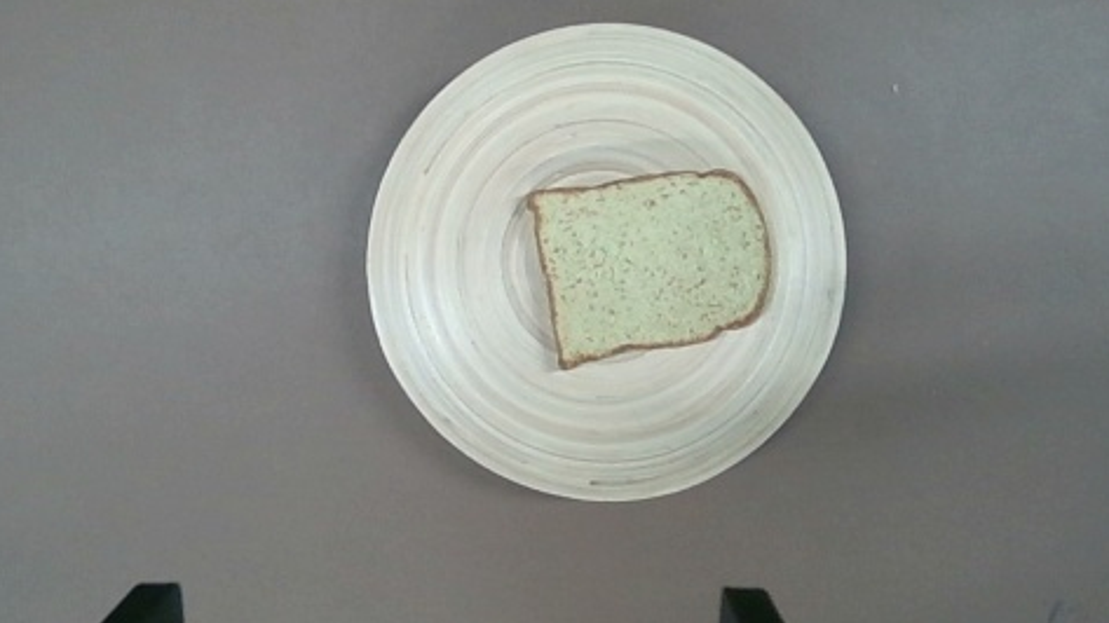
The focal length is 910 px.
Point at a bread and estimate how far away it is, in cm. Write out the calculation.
Location: (655, 263)
Edges: (547, 281), (767, 236)
Size in pixels = √((767 − 547)² + (281 − 236)²) = 225 px
Real size ≈ 14.2 cm
Depth = focal length × real size ÷ size in pixels = 910 × 14.2 ÷ 225 = 57.4 cm
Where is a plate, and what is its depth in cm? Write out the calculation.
Location: (577, 106)
Edges: (438, 430), (774, 94)
Size in pixels = √((774 − 438)² + (430 − 94)²) = 475 px
Real size ≈ 30.3 cm
Depth = focal length × real size ÷ size in pixels = 910 × 30.3 ÷ 475 = 58.0 cm
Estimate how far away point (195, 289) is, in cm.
61.8
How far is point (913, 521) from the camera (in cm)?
62.3
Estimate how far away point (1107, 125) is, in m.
0.604
